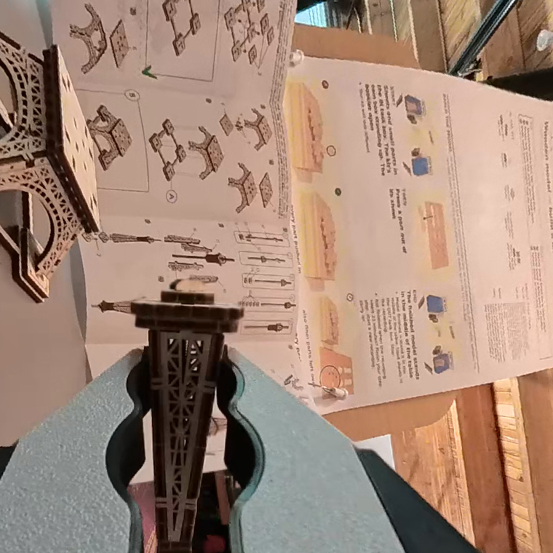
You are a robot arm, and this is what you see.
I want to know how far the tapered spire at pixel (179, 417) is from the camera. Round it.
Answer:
12 cm, roughly.
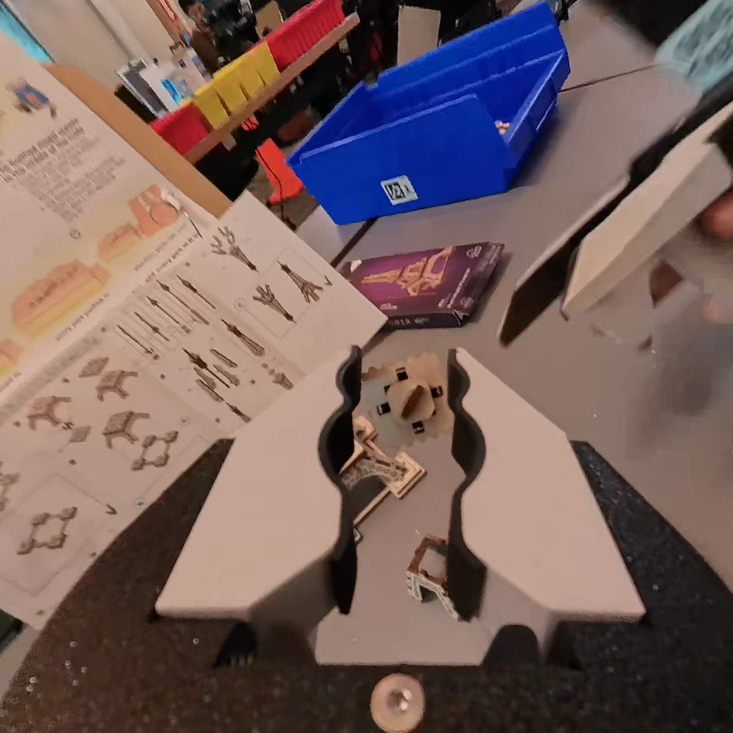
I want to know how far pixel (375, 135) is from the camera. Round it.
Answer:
50 cm, roughly.
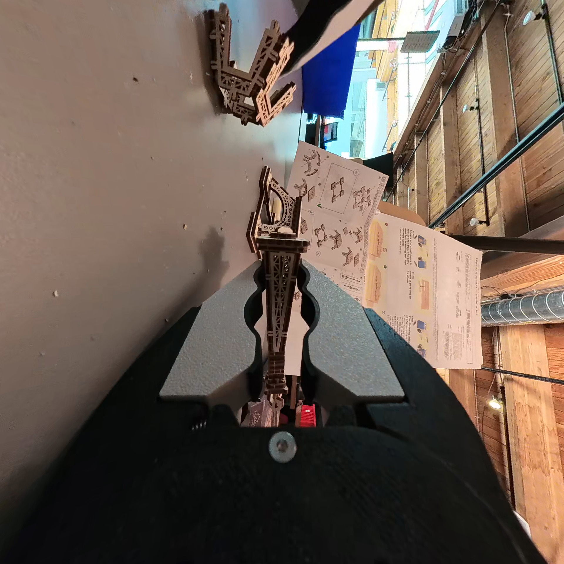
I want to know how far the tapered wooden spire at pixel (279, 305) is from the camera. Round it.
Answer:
13 cm, roughly.
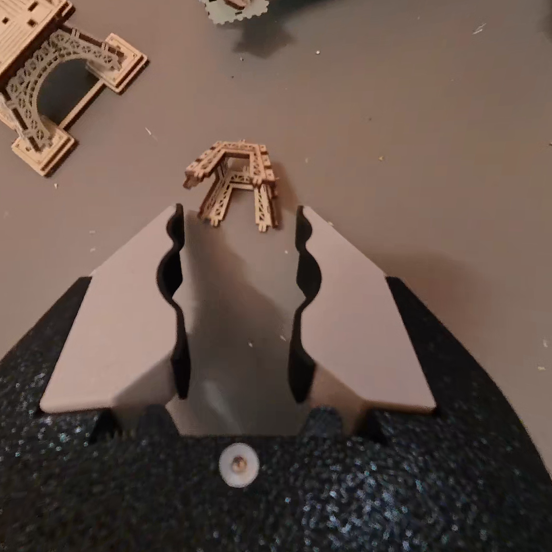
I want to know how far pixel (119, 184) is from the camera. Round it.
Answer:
16 cm, roughly.
